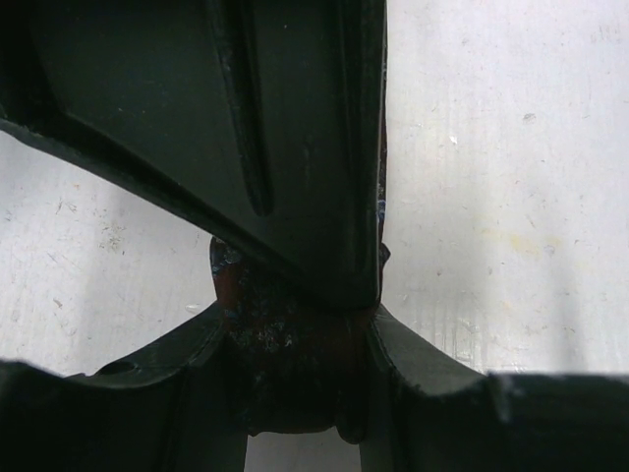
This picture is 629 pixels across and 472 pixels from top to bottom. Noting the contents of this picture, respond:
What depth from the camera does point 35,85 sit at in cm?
6.8

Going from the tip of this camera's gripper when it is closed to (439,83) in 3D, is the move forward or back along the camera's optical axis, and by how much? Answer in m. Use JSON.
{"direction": "forward", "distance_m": 0.025}

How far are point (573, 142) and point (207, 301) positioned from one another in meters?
0.154

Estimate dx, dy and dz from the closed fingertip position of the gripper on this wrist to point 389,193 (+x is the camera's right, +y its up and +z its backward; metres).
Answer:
(0.032, 0.035, -0.014)

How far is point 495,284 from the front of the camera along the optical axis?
0.500ft

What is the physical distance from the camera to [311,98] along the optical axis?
7.3 centimetres

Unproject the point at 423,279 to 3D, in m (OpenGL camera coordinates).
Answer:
(0.039, -0.016, -0.154)

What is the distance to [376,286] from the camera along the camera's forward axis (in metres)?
0.102

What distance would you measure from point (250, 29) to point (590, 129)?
0.157 m

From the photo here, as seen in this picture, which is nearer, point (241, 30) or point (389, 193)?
point (241, 30)

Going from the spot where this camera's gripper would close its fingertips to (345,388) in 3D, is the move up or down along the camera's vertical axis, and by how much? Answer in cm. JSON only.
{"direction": "down", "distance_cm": 1.8}

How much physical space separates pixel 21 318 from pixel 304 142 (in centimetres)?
13.8

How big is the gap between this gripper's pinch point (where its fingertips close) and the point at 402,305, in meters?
0.035

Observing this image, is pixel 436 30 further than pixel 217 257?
Yes

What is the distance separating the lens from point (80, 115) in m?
0.072

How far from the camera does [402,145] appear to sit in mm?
168

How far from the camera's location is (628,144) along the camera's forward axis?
165 mm

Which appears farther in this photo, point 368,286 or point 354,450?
point 354,450

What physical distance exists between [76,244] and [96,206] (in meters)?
0.016

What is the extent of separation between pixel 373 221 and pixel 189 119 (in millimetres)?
42

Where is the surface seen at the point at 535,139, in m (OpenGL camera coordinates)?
(0.088, 0.038, -0.167)

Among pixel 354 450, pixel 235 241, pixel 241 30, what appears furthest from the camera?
pixel 354 450

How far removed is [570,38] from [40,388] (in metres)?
0.217

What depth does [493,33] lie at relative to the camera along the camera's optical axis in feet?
0.591

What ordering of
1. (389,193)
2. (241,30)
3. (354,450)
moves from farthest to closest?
(389,193) > (354,450) > (241,30)

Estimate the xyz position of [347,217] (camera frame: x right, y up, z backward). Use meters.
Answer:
(0.007, 0.004, -0.088)

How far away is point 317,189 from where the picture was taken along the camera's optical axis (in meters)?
0.084
